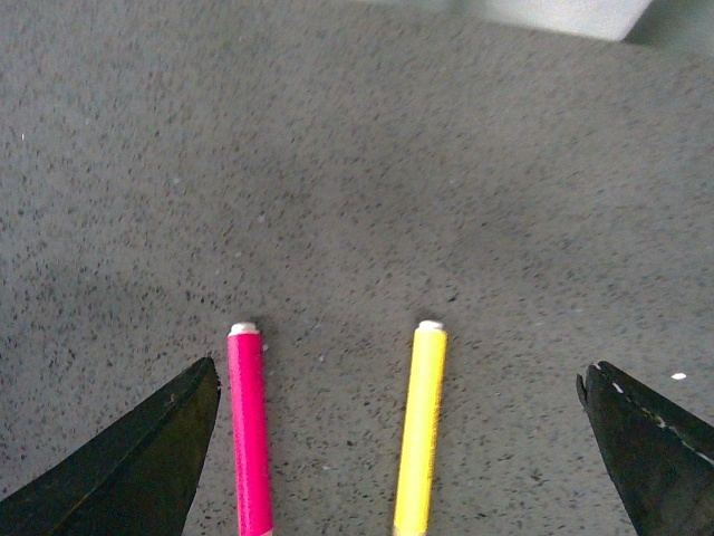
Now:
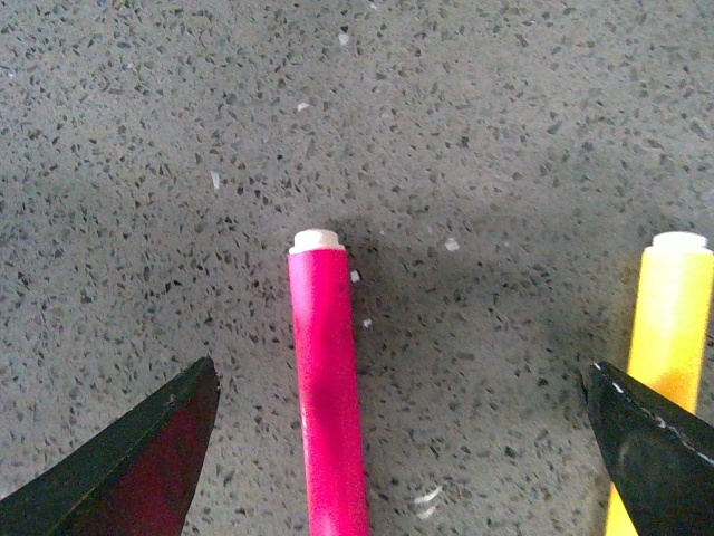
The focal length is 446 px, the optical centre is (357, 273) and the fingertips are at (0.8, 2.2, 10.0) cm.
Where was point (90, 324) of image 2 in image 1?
[111, 379]
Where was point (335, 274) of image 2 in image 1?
[253, 347]
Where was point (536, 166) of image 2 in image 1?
[362, 286]
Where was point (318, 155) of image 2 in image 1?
[246, 281]
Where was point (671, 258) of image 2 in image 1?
[425, 334]
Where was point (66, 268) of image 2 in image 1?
[98, 346]
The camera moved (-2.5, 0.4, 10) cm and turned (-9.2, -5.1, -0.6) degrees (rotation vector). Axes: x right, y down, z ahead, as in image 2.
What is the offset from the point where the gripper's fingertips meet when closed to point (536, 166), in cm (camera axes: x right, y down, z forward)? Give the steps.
Same point in image 1: (362, 286)
Lens distortion: small
Corrected for the turn = (362, 286) rotated by (9.2, 5.1, 0.6) degrees = (402, 214)
Shift in x = 402 − 536 = -134 px
Pixels from centre = 402 − 357 = 45 px
Depth = (focal length × move right − pixels from centre × move ahead) / shift = (446 × (-2.5) − 45 × 10) / (-134) = (-1115 − 450) / (-134) = -1565 / (-134) = 11.7 cm
Right of the camera = (x − centre x) × depth / focal length = (536 − 357) × 11.7 / 446 = 4.7 cm
Down from the camera = (y − centre y) × depth / focal length = (166 − 273) × 11.7 / 446 = -2.8 cm
From the fingertips = (right, down, depth) − fingertips = (4.7, -2.8, 11.7) − (0.8, 2.2, 10.0) = (3.9, -5.0, 1.7) cm
Would closing now pinch that exact spot? no
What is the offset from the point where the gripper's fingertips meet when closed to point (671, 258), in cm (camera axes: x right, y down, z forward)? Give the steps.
Same point in image 1: (425, 334)
Lens distortion: small
Corrected for the turn = (425, 334) rotated by (9.2, 5.1, 0.6) degrees = (465, 263)
Shift in x = 465 − 671 = -206 px
Pixels from centre = 465 − 357 = 108 px
Depth = (focal length × move right − pixels from centre × move ahead) / shift = (446 × (-2.5) − 108 × 10) / (-206) = (-1115 − 1080) / (-206) = -2195 / (-206) = 10.7 cm
Right of the camera = (x − centre x) × depth / focal length = (671 − 357) × 10.7 / 446 = 7.5 cm
Down from the camera = (y − centre y) × depth / focal length = (258 − 273) × 10.7 / 446 = -0.4 cm
From the fingertips = (right, down, depth) − fingertips = (7.5, -0.4, 10.7) − (0.8, 2.2, 10.0) = (6.7, -2.6, 0.7) cm
Would closing now pinch that exact spot? no
